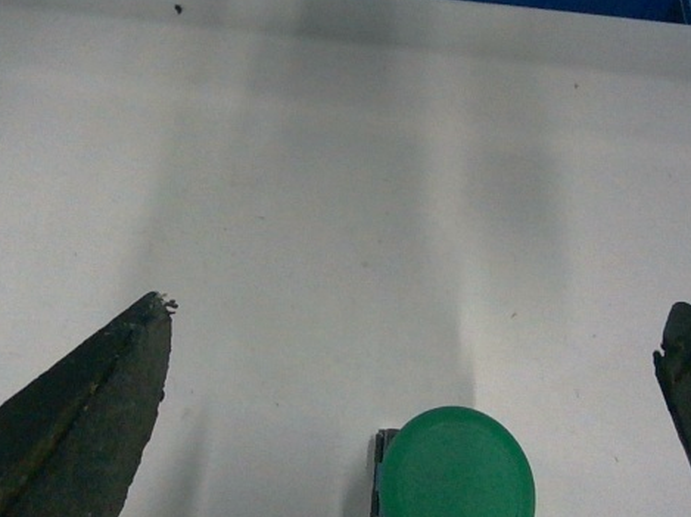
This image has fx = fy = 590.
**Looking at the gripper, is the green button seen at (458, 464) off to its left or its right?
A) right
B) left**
A

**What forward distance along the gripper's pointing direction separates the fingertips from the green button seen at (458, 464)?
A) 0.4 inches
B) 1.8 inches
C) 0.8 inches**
A

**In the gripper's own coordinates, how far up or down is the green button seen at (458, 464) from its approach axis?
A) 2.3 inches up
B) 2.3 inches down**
B

